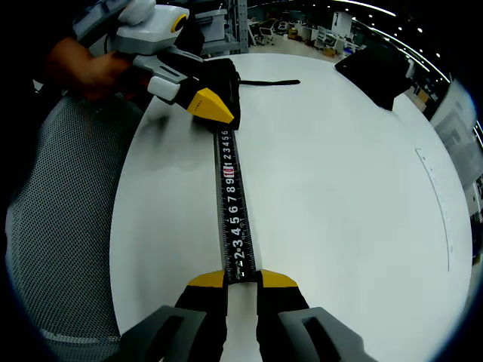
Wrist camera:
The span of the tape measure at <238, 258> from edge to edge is 0.9 inches.
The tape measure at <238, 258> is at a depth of 4.3 inches.
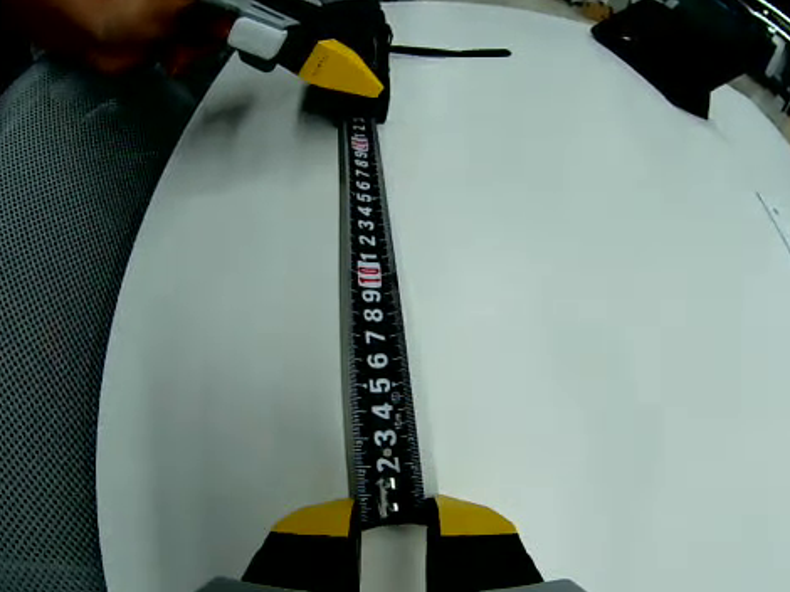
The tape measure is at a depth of 4.4 inches.
